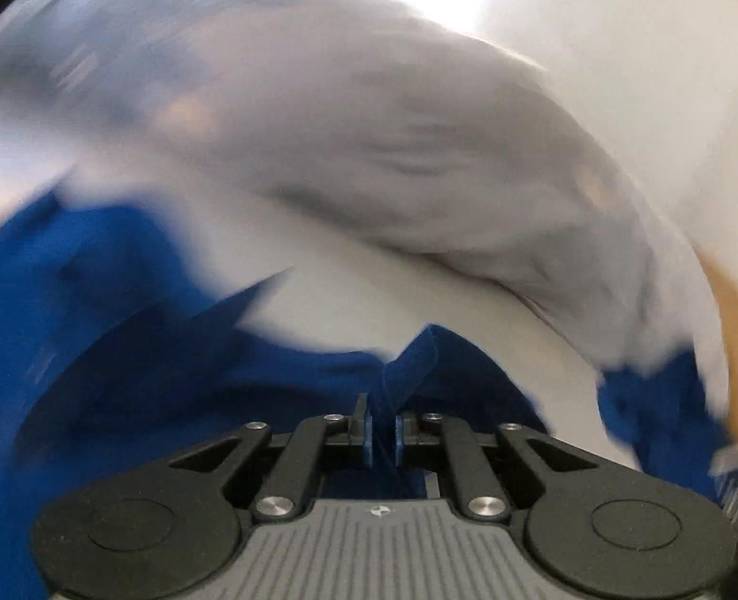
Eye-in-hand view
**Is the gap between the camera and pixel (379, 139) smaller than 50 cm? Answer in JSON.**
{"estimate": true}

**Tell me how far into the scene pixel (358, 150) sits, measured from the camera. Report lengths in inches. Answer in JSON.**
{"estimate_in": 14}

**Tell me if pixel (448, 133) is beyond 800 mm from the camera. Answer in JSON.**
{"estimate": false}

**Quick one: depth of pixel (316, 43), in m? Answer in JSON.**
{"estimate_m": 0.30}

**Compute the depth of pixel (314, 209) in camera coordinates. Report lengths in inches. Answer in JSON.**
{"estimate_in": 14}

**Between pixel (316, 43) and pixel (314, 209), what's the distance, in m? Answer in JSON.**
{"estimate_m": 0.18}

